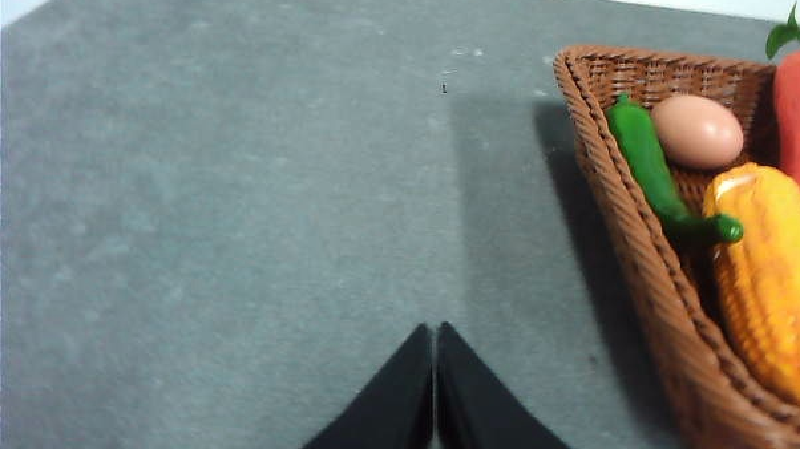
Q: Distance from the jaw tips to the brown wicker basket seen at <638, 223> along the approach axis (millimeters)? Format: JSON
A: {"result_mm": 124}
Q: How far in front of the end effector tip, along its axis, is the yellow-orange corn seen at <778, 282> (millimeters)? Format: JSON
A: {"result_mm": 113}
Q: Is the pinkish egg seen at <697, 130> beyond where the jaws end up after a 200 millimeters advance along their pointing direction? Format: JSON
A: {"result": true}
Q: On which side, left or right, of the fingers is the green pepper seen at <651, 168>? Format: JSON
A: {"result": "right"}
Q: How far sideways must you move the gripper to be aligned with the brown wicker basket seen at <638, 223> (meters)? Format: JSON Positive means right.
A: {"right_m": 0.082}
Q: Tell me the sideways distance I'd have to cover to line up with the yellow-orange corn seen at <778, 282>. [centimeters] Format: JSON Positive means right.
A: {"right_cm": 13.8}
